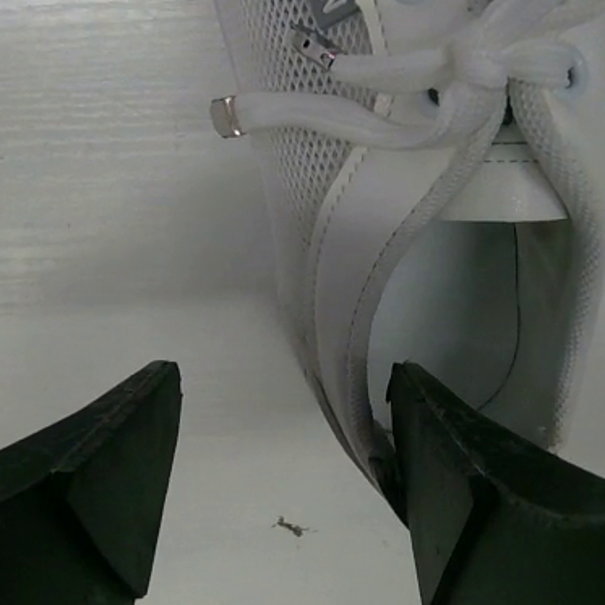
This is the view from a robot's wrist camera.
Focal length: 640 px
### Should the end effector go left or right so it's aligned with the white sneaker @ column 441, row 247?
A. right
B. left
A

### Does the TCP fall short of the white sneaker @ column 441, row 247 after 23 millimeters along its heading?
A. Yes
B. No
A

